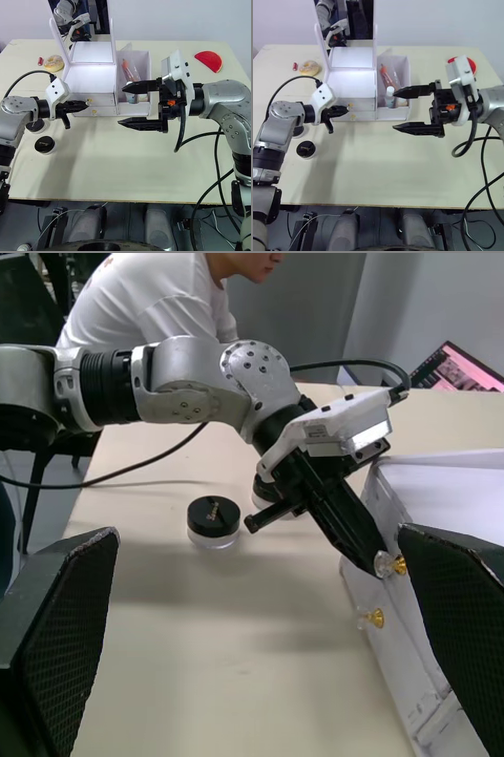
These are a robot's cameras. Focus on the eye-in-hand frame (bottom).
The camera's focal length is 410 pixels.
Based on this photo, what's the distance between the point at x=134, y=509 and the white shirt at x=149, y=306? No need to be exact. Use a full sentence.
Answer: A straight line from the point at x=134, y=509 to the white shirt at x=149, y=306 would be 632 mm long.
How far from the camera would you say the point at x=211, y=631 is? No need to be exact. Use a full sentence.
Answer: From the look of it, the point at x=211, y=631 is 320 mm from the camera.
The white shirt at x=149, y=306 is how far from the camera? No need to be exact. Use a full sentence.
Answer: From where the picture was taken, the white shirt at x=149, y=306 is about 871 mm away.
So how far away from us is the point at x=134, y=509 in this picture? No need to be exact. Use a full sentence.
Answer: The z-distance from the camera to the point at x=134, y=509 is 421 mm.
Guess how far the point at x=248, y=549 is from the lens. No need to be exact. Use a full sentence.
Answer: Along the camera's viewing axis, the point at x=248, y=549 is 395 mm out.
